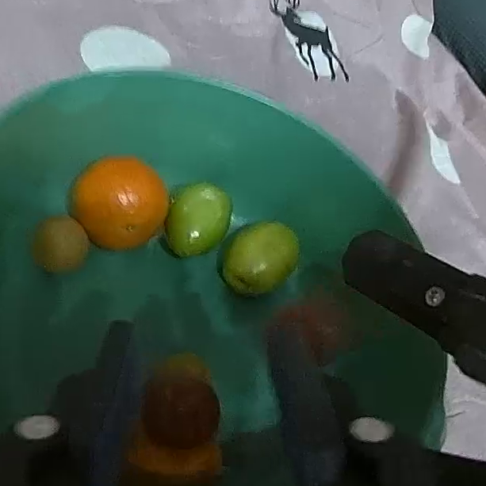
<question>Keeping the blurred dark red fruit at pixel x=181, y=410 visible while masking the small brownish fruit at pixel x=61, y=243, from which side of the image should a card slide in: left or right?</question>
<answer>Left</answer>
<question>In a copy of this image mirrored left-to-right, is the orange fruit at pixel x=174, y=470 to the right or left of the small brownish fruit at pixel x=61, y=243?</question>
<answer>Left</answer>
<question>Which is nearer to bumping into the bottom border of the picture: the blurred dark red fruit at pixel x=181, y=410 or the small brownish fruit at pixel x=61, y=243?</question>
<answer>The blurred dark red fruit</answer>
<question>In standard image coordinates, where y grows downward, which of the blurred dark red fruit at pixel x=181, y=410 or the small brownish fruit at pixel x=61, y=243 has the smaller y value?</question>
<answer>The small brownish fruit</answer>
